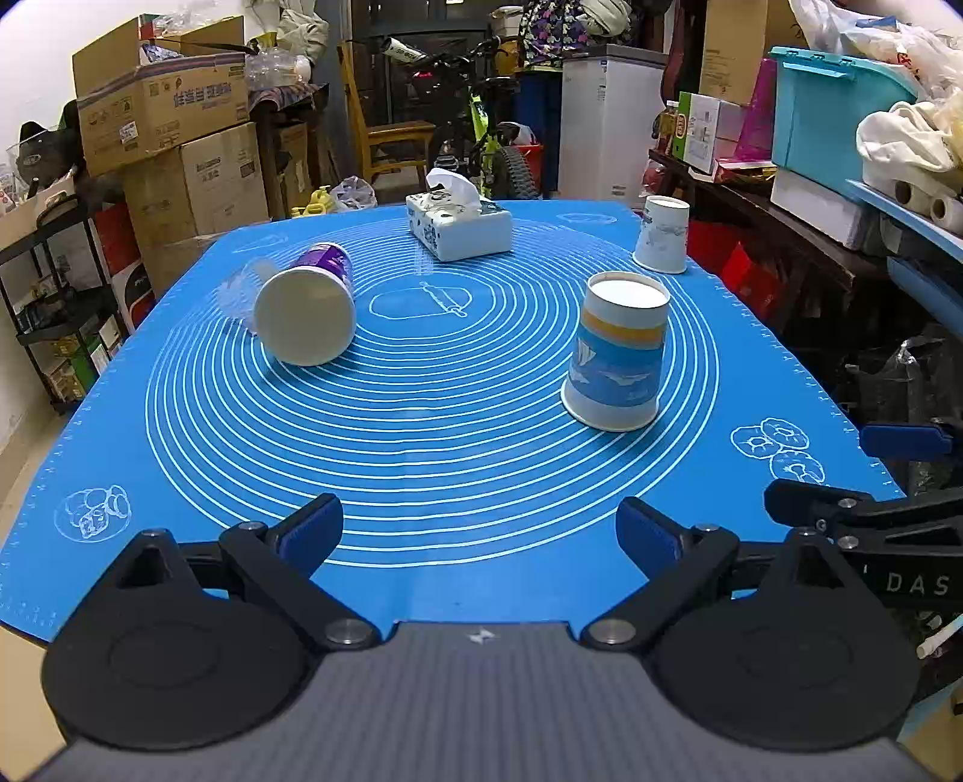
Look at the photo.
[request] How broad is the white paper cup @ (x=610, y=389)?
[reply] ~5.3cm
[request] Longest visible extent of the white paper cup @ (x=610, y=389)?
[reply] ~10.0cm
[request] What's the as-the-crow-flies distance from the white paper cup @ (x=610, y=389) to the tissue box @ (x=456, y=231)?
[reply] ~28.2cm
